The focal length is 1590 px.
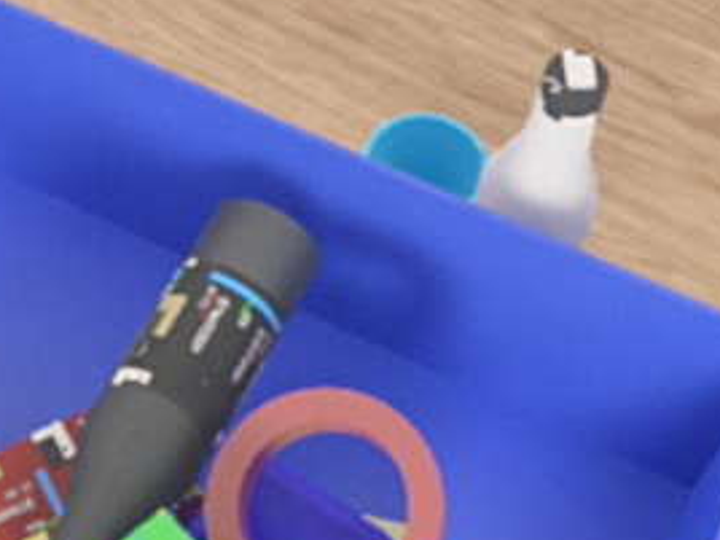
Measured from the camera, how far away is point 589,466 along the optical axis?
885 millimetres

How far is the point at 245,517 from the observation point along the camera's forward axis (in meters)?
0.719

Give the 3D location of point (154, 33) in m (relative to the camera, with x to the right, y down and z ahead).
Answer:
(-0.241, -0.277, 1.856)

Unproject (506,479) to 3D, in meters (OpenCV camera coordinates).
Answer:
(0.079, 0.114, 0.876)

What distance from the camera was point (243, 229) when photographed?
0.774 m

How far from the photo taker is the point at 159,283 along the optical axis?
91.9cm

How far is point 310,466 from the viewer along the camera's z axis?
0.870 meters

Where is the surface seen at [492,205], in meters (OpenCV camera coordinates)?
(0.066, -0.032, 0.798)

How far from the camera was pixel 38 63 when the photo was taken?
0.830 metres

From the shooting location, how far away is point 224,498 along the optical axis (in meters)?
0.703

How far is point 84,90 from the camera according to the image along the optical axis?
0.831 meters

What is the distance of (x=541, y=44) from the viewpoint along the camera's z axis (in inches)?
74.61
